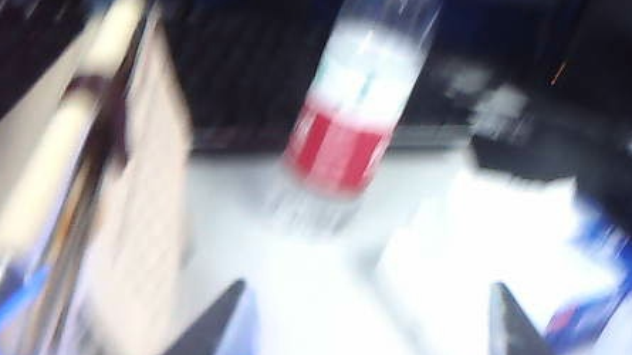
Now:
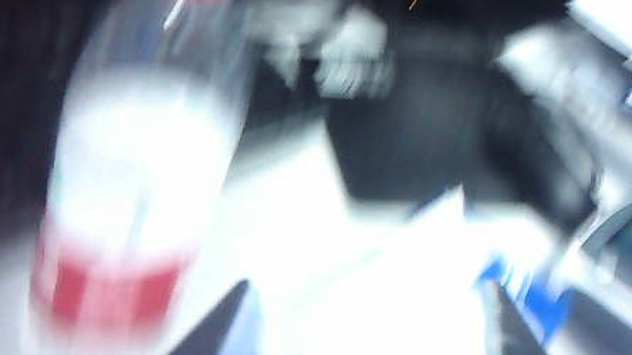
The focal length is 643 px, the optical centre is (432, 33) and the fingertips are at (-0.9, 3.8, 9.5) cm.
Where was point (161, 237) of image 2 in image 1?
[372, 113]
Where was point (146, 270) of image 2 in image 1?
[363, 127]
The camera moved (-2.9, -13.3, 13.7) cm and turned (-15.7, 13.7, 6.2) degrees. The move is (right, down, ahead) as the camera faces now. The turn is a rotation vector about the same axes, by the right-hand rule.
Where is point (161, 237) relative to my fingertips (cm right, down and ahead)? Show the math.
In image 1: (372, 113)
Lens distortion: small
Without the rotation = (372, 113) rotated by (15.7, -13.7, -6.2) degrees = (209, -50)
Parallax in y = -50 − 237 = -287 px
Pixels from centre = -50 − 33 = -83 px
Depth = (focal length × move down − pixels from centre × move ahead) / parallax = (643 × (-13.3) − (-83) × 13.7) / (-287) = (-8551.9 − (-1137.1)) / (-287) = -7414.8 / (-287) = 25.8 cm
Right of the camera = (x − centre x) × depth / focal length = (161 − 432) × 25.8 / 643 = -10.9 cm
Down from the camera = (y − centre y) × depth / focal length = (237 − 33) × 25.8 / 643 = 8.2 cm
From the fingertips = (right, down, depth) − fingertips = (-10.9, 8.2, 25.8) − (-0.9, 3.8, 9.5) = (-10.0, 4.4, 16.3) cm
Is that point where the fingertips would close? no
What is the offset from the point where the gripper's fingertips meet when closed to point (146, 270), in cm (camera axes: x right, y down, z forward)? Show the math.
In image 1: (363, 127)
Lens distortion: small
Without the rotation = (363, 127) rotated by (15.7, -13.7, -6.2) degrees = (202, -35)
Parallax in y = -35 − 270 = -305 px
Pixels from centre = -35 − 33 = -68 px
Depth = (focal length × move down − pixels from centre × move ahead) / parallax = (643 × (-13.3) − (-68) × 13.7) / (-305) = (-8551.9 − (-931.6)) / (-305) = -7620.3 / (-305) = 25.0 cm
Right of the camera = (x − centre x) × depth / focal length = (146 − 432) × 25.0 / 643 = -11.1 cm
Down from the camera = (y − centre y) × depth / focal length = (270 − 33) × 25.0 / 643 = 9.2 cm
From the fingertips = (right, down, depth) − fingertips = (-11.1, 9.2, 25.0) − (-0.9, 3.8, 9.5) = (-10.2, 5.4, 15.5) cm
Is that point where the fingertips would close? no
